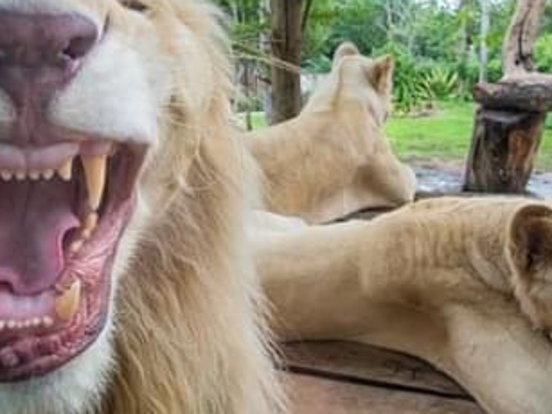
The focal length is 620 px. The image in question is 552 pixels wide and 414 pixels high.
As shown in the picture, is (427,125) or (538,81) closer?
(538,81)

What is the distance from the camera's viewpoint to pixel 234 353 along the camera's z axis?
0.57m

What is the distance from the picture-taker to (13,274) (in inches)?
15.8

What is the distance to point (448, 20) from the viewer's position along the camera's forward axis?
18.6ft

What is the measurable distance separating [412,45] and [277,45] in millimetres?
2894

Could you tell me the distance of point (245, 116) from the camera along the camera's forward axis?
0.72m

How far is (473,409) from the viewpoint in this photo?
0.92m

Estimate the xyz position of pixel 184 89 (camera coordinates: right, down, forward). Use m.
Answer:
(-0.07, -0.09, 0.47)

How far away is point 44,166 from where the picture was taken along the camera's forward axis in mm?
367

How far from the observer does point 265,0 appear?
2.61m

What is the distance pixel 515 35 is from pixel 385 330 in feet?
8.44

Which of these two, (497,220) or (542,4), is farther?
(542,4)

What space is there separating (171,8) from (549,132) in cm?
359

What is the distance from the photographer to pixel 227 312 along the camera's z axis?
57 cm

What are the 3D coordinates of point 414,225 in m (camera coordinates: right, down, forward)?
(0.23, 0.03, 1.06)

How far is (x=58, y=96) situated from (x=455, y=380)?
0.83 metres

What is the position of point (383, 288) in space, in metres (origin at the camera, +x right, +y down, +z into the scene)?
(0.18, 0.13, 1.05)

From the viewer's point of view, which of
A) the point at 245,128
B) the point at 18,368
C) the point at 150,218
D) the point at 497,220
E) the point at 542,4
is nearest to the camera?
the point at 18,368

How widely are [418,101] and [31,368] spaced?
350 centimetres

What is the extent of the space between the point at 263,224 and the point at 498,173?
1747 mm

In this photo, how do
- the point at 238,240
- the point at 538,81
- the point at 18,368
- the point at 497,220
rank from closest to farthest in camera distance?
the point at 18,368 < the point at 238,240 < the point at 497,220 < the point at 538,81

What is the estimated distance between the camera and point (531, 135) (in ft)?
9.13

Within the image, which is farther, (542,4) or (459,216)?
(542,4)
